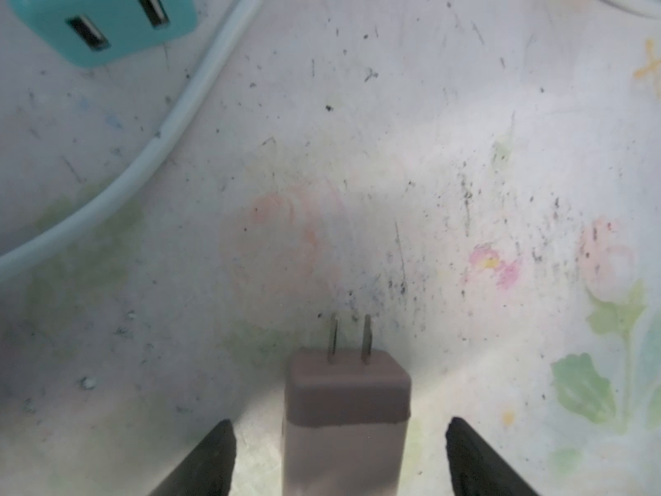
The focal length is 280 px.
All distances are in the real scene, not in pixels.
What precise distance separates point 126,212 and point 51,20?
43 millimetres

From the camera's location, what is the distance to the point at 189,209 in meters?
0.093

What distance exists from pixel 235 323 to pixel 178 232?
33 mm

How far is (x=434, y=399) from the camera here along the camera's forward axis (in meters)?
0.111

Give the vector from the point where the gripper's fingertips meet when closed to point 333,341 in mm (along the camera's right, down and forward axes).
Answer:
(-3, -24, 8)

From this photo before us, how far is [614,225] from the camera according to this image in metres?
0.124

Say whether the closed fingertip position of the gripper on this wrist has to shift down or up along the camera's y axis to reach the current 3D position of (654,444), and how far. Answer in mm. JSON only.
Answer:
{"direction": "down", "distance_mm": 41}

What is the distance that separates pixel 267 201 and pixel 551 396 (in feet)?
0.492

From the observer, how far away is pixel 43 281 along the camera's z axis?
3.40 inches

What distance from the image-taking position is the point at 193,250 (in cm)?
9.3

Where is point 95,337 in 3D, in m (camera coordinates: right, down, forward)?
(-0.074, 0.026, 0.089)

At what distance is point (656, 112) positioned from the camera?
125 mm

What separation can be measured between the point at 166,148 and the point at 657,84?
205 mm

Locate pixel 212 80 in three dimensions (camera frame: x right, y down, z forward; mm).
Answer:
(-37, -49, 92)

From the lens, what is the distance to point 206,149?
0.305 feet

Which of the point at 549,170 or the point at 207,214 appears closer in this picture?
the point at 207,214

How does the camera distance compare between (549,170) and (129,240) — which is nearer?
(129,240)

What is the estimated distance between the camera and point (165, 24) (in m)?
0.081

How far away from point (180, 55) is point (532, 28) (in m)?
0.131

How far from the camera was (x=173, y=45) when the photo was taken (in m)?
0.090

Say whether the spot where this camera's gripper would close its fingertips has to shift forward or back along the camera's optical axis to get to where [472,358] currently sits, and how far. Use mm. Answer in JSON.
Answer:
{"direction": "forward", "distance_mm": 22}

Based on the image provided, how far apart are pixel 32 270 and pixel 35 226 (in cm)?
1.2

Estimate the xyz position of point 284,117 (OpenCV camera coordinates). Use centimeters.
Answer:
(-1.5, -4.1, 9.7)

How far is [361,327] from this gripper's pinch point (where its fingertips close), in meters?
0.031

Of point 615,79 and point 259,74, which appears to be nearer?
point 259,74
